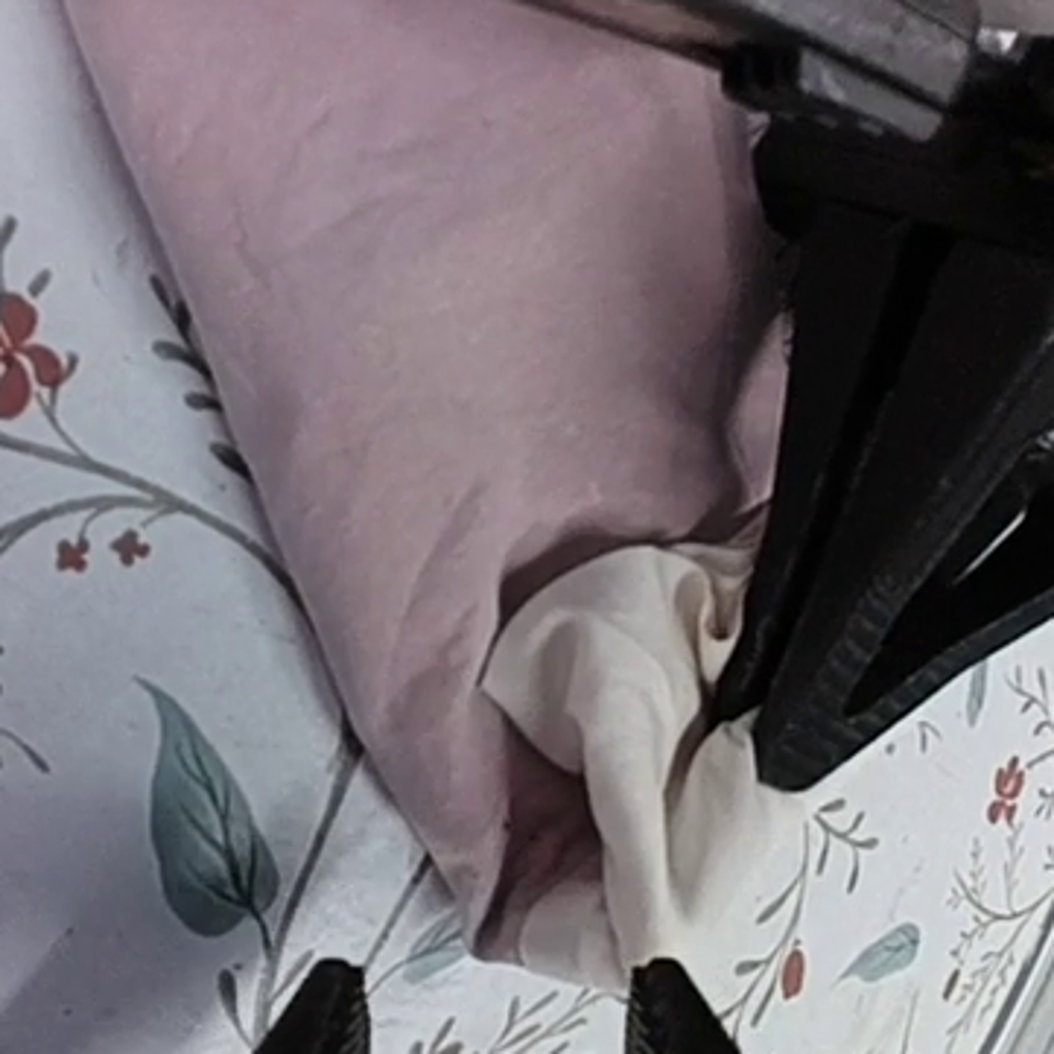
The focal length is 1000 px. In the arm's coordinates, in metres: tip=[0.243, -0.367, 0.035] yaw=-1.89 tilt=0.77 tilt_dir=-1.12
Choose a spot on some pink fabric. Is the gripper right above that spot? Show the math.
Pink fabric: pixel (456, 220)
Going straight down, the gripper lands at: (361, 914)
Error right in the picture ~ 0.009 m
Error up in the picture ~ 0.087 m
Picture right, in the arm's axes = (cos(yaw), sin(yaw)) = (cos(-1.89), sin(-1.89)) = (-0.314, -0.949)
Picture up, in the arm's axes = (-sin(yaw), cos(yaw)) = (0.949, -0.314)
Move = error right * picture right + error up * picture up = 0.009 * (-0.314, -0.949) + 0.087 * (0.949, -0.314) = (0.080, -0.036) m
Goal = tip + move = (0.243, -0.367) + (0.080, -0.036) = (0.323, -0.403) m
Distance to move = sqrt(0.080**2 + (-0.036)**2) = 0.088 m
Lined up (within 0.02 m)? 0.088 >= 0.02, so no
